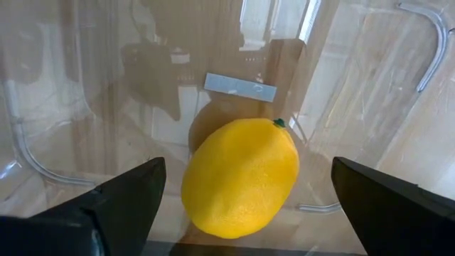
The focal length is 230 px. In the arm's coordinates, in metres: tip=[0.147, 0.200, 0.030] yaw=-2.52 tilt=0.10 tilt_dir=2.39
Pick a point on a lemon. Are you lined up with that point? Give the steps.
Lemon: pixel (240, 176)
Spot straight below the gripper: (249, 168)
Error right in the image ≈ -0.005 m
Error up in the image ≈ 0.005 m (measured in the arm's xy plane; from this camera angle, the point appears below the landing spot)
Image right, in the arm's axes = (cos(yaw), sin(yaw)) = (cos(-2.52), sin(-2.52)) = (-0.813, -0.582)
Image up, in the arm's axes = (-sin(yaw), cos(yaw)) = (0.582, -0.813)
Move = error right · image right + error up · image up = -0.005 · (-0.813, -0.582) + 0.005 · (0.582, -0.813) = (0.007, -0.001) m
Target = tip + move = (0.147, 0.200) + (0.007, -0.001) = (0.154, 0.199) m
Distance to move = √(0.007² + (-0.001)²) = 0.007 m
Lined up (within 0.02 m)? 0.007 < 0.02, so yes
